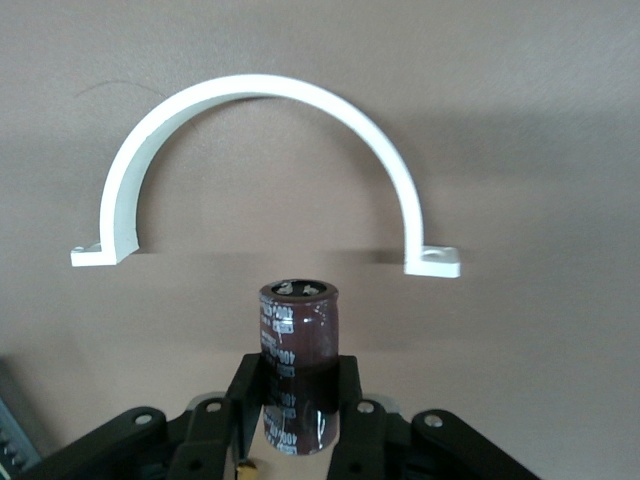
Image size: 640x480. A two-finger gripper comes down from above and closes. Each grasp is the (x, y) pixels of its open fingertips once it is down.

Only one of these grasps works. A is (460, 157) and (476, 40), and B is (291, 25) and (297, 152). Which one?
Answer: B

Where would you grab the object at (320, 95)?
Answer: [[259, 53], [262, 122]]

